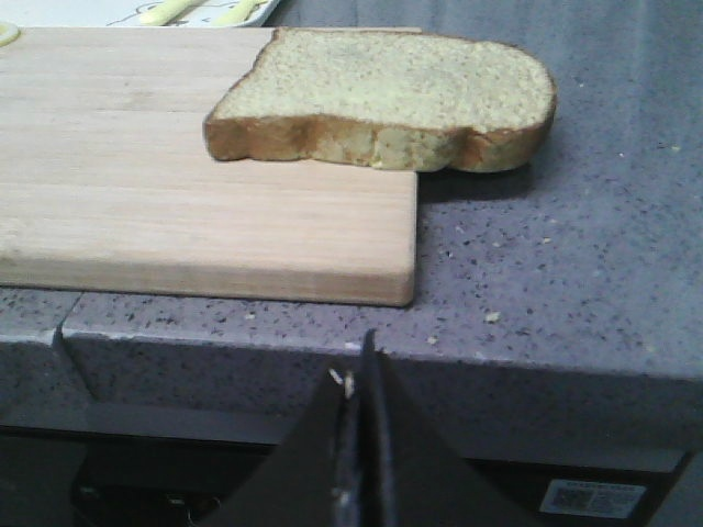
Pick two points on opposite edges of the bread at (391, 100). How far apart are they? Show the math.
Real span ≈ 14.0 cm
Edge pixels: (228, 91), (554, 109)
Span in the image = √((554 - 228)² + (109 - 91)²) = 326 px
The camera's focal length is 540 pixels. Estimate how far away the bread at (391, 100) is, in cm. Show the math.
Depth = focal length × real span / span in the image = 540 × 14.0 / 326 = 23.2 cm
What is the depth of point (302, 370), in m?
0.174
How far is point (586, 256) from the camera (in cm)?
19.8
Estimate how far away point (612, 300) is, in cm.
18.1
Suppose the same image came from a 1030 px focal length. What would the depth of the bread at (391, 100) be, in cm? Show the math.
Depth = focal length × real span / span in the image = 1030 × 14.0 / 326 = 44.2 cm
